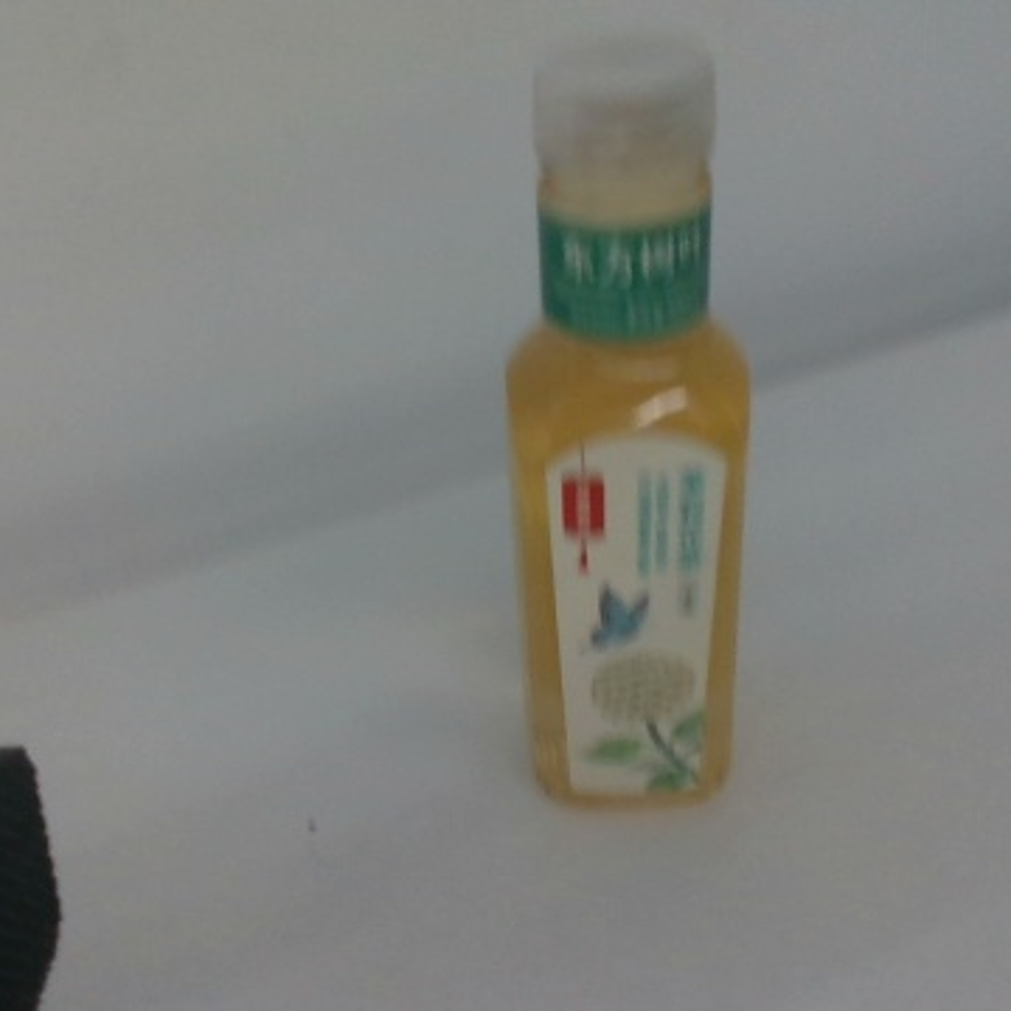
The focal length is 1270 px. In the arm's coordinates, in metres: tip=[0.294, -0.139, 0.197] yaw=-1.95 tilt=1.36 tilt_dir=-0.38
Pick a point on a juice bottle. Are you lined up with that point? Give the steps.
Juice bottle: at (630, 534)
Spot straight below the gripper: below the image
Offset right in the image ~ 0.029 m
Offset up in the image ~ 0.176 m
Image right, in the arm's axes = (cos(yaw), sin(yaw)) = (cos(-1.95), sin(-1.95)) = (-0.370, -0.929)
Image up, in the arm's axes = (-sin(yaw), cos(yaw)) = (0.929, -0.370)
Move = offset right * image right + offset up * image up = 0.029 * (-0.370, -0.929) + 0.176 * (0.929, -0.370) = (0.153, -0.092) m
New position = tip + move = (0.294, -0.139) + (0.153, -0.092) = (0.447, -0.231) m
Distance to move = sqrt(0.153**2 + (-0.092)**2) = 0.179 m
Lined up (within 0.02 m)? 0.179 >= 0.02, so no
